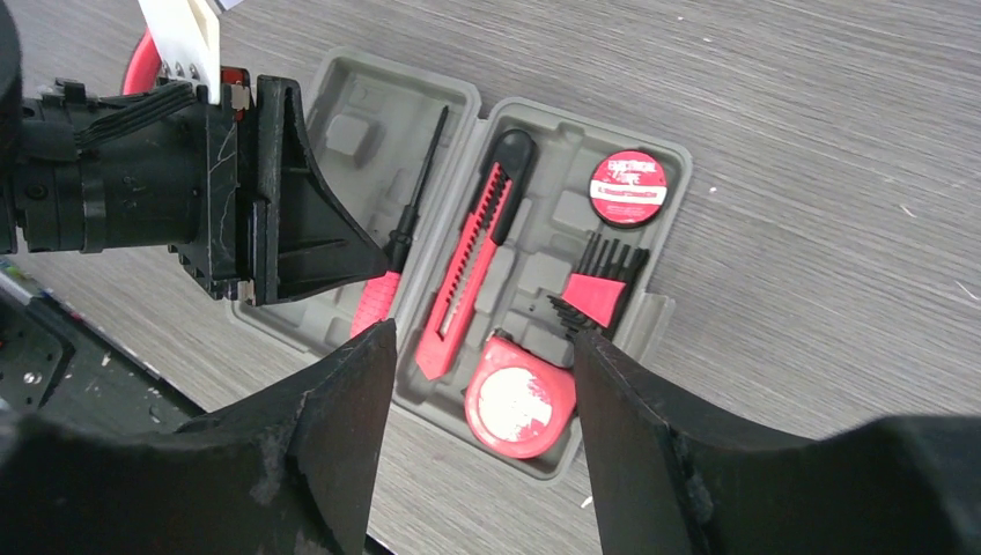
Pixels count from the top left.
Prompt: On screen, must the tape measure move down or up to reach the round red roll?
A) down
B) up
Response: B)

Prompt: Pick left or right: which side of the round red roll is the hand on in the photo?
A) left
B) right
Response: A)

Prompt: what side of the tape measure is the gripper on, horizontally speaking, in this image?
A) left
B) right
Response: A)

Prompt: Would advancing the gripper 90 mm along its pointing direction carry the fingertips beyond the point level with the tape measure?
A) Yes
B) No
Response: A)

